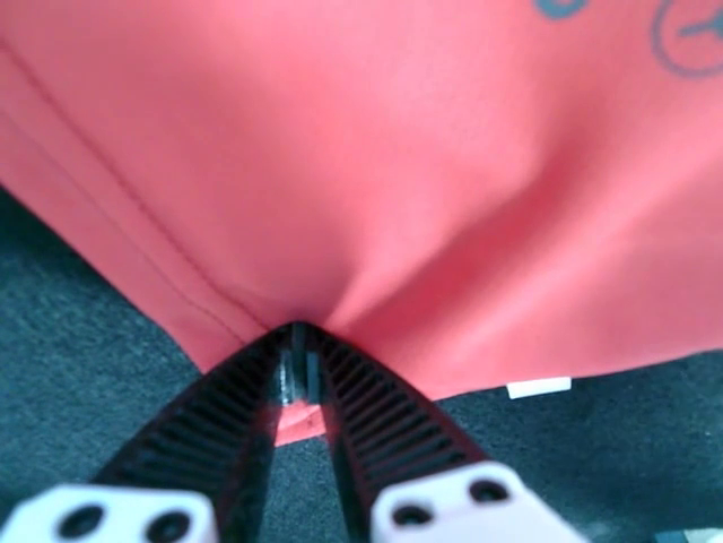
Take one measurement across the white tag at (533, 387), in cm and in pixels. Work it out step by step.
Physical span ~ 1.7 cm
Endpoints: (508, 391), (570, 382)
Apparent span = sqrt((570 - 508)**2 + (391 - 382)**2) = 63 px
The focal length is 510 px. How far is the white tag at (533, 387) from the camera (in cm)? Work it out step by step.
Distance = focal length * physical span / apparent span = 510 * 1.7 / 63 = 13.8 cm
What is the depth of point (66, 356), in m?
0.16
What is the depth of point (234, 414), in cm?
9.5
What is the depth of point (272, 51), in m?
0.10
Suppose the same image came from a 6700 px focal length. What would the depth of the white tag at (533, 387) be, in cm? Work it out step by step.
Distance = focal length * physical span / apparent span = 6700 * 1.7 / 63 = 180.8 cm
